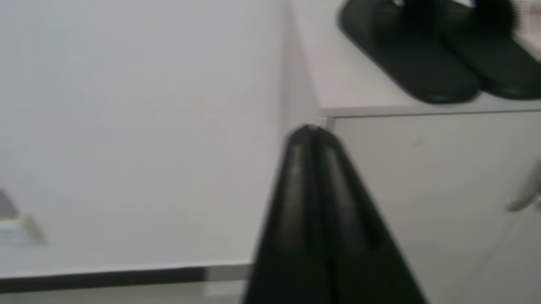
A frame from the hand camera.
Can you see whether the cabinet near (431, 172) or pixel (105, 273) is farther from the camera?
pixel (105, 273)
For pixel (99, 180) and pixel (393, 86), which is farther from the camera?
pixel (99, 180)
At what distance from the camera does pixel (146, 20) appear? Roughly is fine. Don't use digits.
fifty-seven centimetres
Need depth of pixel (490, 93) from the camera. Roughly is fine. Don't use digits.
thirty-four centimetres
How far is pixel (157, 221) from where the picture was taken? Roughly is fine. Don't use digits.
eighty-eight centimetres
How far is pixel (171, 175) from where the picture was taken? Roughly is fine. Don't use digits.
seventy-eight centimetres
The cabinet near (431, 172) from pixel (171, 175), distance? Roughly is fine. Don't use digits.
fifty-five centimetres
